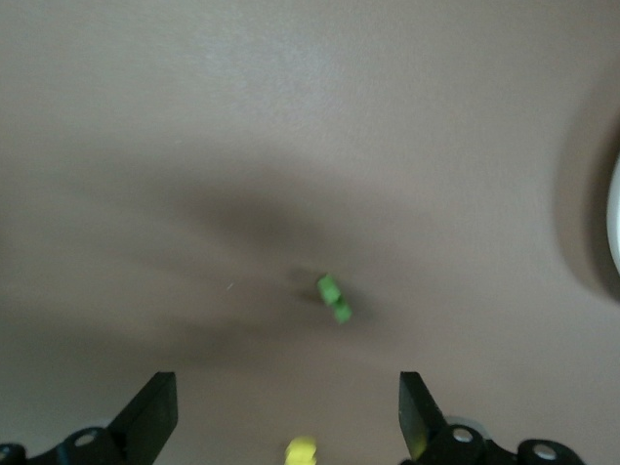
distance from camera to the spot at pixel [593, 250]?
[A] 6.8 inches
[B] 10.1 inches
[B]
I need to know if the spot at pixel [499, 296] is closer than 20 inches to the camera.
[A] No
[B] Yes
[B]
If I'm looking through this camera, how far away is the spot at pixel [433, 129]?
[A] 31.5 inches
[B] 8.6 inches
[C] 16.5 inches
[B]
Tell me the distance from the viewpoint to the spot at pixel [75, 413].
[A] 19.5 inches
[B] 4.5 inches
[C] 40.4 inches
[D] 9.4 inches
[D]
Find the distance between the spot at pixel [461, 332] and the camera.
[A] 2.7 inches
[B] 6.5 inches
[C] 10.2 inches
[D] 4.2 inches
[C]
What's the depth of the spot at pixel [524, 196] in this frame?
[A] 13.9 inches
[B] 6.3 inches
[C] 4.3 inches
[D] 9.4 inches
[D]
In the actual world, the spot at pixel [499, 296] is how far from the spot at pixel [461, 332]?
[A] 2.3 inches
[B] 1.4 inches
[B]
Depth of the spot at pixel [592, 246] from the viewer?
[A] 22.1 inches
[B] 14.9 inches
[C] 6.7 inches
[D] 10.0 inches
[D]
